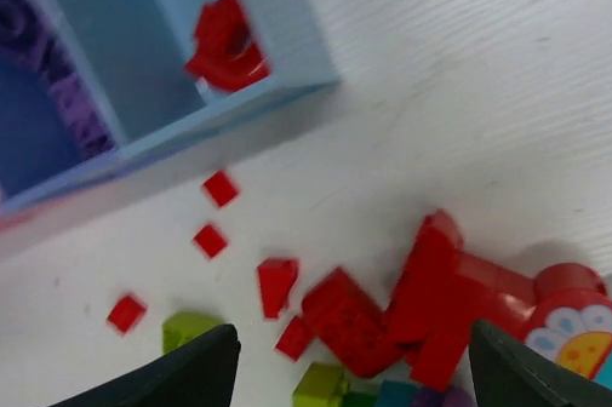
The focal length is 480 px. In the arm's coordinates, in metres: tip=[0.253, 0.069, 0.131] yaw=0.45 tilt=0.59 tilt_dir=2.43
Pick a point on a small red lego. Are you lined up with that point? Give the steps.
Small red lego: at (276, 273)
Spot straight below the gripper: (406, 251)
Gap right in the image ≈ -0.074 m
Gap up in the image ≈ -0.019 m
Image right, in the arm's axes = (cos(yaw), sin(yaw)) = (cos(0.45), sin(0.45)) = (0.900, 0.435)
Image up, in the arm's axes = (-sin(yaw), cos(yaw)) = (-0.435, 0.900)
Move = gap right × image right + gap up × image up = -0.074 × (0.900, 0.435) + (-0.019) × (-0.435, 0.900) = (-0.058, -0.049) m
Target = tip + move = (0.253, 0.069) + (-0.058, -0.049) = (0.195, 0.020) m
Length of the move = √((-0.058)² + (-0.049)²) = 0.076 m
Lined up (within 0.02 m)? 0.076 ≥ 0.02, so no
